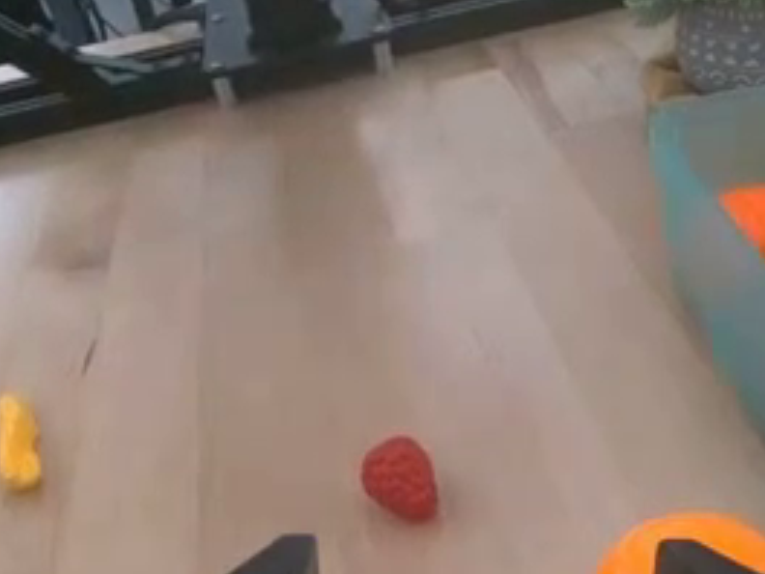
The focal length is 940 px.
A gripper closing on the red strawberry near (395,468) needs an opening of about 2.4 cm.
